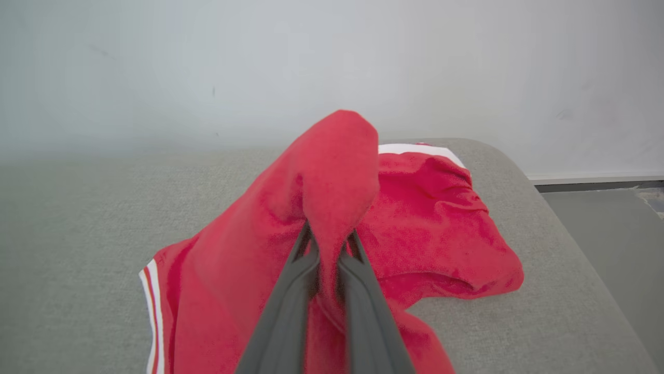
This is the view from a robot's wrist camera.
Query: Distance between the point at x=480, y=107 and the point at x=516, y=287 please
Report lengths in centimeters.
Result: Somewhere around 42.0 cm.
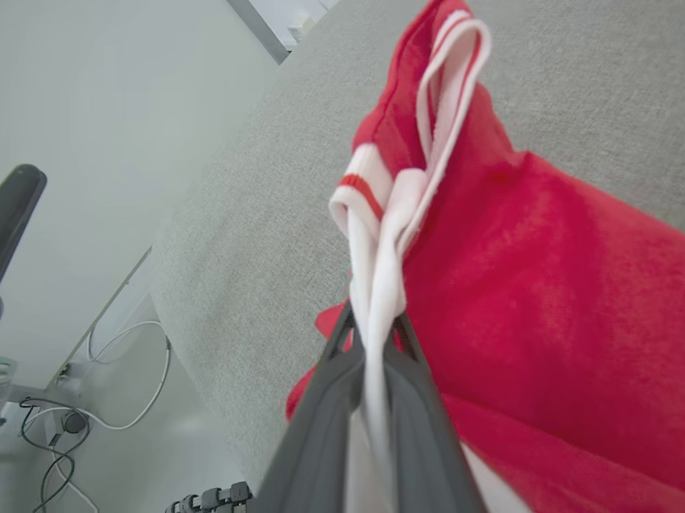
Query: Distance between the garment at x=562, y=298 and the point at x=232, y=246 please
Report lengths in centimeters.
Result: Somewhere around 25.2 cm.
